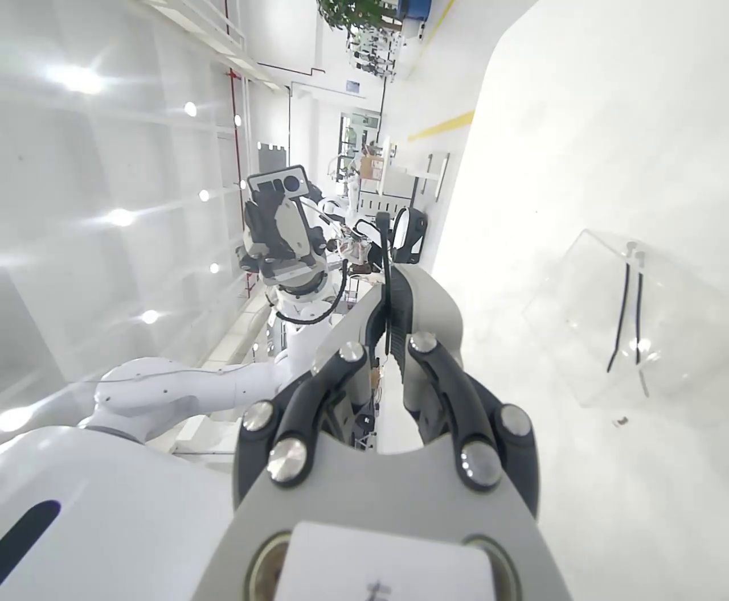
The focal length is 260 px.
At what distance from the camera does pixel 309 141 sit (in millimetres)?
6693

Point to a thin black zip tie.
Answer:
(386, 256)

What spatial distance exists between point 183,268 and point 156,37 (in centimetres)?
401.2

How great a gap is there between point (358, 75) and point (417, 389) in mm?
7859

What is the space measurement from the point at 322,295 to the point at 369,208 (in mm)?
3481

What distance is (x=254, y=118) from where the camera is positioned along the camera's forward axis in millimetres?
6522

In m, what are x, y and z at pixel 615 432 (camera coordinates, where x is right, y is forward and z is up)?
(0.169, 0.187, -0.111)

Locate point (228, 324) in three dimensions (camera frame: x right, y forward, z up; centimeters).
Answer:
(-404.2, 647.9, -111.7)

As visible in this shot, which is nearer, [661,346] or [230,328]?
[661,346]

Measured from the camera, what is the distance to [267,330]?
695.0cm

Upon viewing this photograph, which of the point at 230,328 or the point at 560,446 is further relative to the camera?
the point at 230,328

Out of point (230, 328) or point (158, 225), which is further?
point (230, 328)

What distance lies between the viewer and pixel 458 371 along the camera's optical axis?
0.08 metres

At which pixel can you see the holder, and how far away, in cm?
(622,320), 19.2 cm

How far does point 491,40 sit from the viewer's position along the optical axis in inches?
76.82

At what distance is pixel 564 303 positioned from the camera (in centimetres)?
24.4

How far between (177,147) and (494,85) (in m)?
6.51

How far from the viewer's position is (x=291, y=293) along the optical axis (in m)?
0.34

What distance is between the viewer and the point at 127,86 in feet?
12.96
